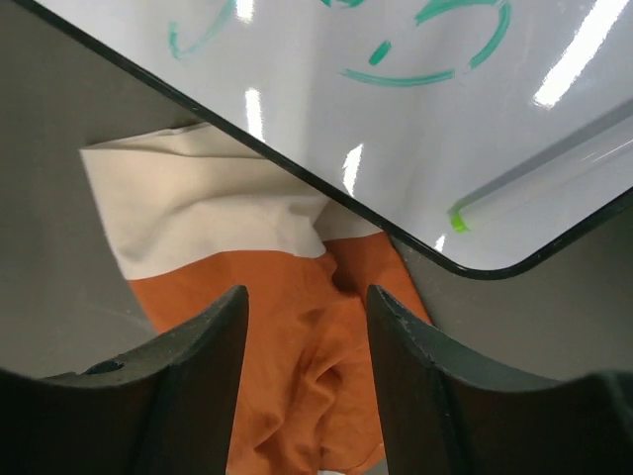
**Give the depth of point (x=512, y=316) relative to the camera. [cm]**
21.8 cm

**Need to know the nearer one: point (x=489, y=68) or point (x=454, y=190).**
point (x=489, y=68)

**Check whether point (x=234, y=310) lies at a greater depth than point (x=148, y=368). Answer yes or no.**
yes

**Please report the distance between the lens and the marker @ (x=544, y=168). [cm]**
12.2 cm

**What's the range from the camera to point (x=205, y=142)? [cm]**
20.0 cm

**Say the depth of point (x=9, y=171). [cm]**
23.0 cm

